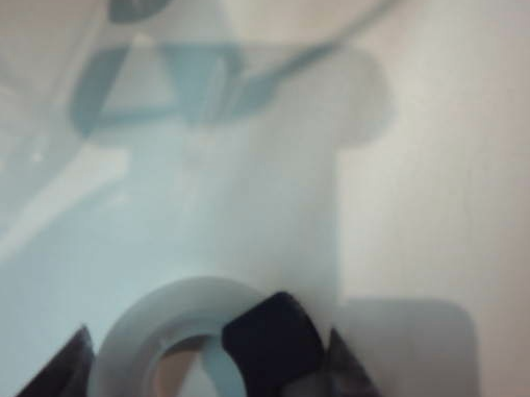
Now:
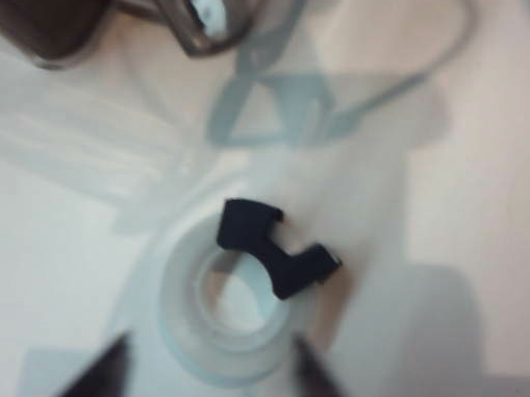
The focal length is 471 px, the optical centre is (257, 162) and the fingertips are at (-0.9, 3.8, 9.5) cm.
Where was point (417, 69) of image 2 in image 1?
[348, 23]
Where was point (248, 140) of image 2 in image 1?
[126, 115]
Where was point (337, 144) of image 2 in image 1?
[249, 122]
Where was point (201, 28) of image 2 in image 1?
out of view
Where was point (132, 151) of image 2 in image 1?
out of view
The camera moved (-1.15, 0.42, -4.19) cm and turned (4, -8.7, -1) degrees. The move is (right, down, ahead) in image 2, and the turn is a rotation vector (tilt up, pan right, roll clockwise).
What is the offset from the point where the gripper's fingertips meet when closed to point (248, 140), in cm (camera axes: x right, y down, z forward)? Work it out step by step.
Match in image 1: (126, 115)
Lens distortion: small
Corrected for the turn = (126, 115) rotated by (-4, 8.7, 1) degrees = (201, 147)
Disparity in x = 201 − 248 = -47 px
Pixels from centre = 201 − 257 = -56 px
Depth = (focal length × move right − pixels from centre × move ahead) / disparity = (471 × (-1.15) − (-56) × (-4.19)) / (-47) = (-541.65 − 234.64) / (-47) = -776.29 / (-47) = 16.5 cm
Right of the camera = (x − centre x) × depth / focal length = (248 − 257) × 16.5 / 471 = -0.3 cm
Down from the camera = (y − centre y) × depth / focal length = (140 − 162) × 16.5 / 471 = -0.8 cm
From the fingertips = (right, down, depth) − fingertips = (-0.3, -0.8, 16.5) − (-0.9, 3.8, 9.5) = (0.6, -4.6, 7.0) cm
Between the fingers? no
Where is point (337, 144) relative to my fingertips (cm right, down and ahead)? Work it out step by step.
Match in image 1: (249, 122)
Lens distortion: small
Corrected for the turn = (249, 122) rotated by (-4, 8.7, 1) degrees = (321, 155)
Disparity in x = 321 − 337 = -16 px
Pixels from centre = 321 − 257 = 64 px
Depth = (focal length × move right − pixels from centre × move ahead) / disparity = (471 × (-1.15) − 64 × (-4.19)) / (-16) = (-541.65 − (-268.16)) / (-16) = -273.49 / (-16) = 17.1 cm
Right of the camera = (x − centre x) × depth / focal length = (337 − 257) × 17.1 / 471 = 2.9 cm
Down from the camera = (y − centre y) × depth / focal length = (144 − 162) × 17.1 / 471 = -0.7 cm
From the fingertips = (right, down, depth) − fingertips = (2.9, -0.7, 17.1) − (-0.9, 3.8, 9.5) = (3.8, -4.5, 7.6) cm
Between the fingers? no
